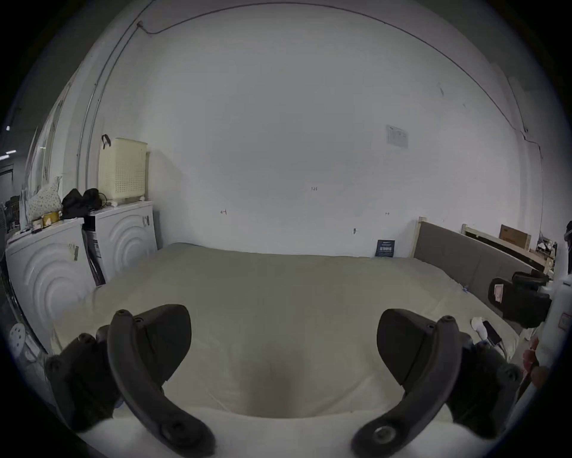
Input: What's the z-distance of the surface at (163, 297) from the camera?
Options: 54.4 cm | 25.7 cm
Output: 54.4 cm
Input: please estimate depth for the surface at (414, 183)
Options: 63.4 cm | 35.8 cm | 198.7 cm | 112.3 cm
Output: 112.3 cm
Input: how far away is the surface at (372, 233) from the camera in this shot
Options: 203.6 cm | 73.1 cm | 122.0 cm
Output: 122.0 cm
Input: In the actual world, the surface at (337, 352) is how far from the surface at (278, 126)?
Options: 178.3 cm | 127.3 cm
Output: 127.3 cm
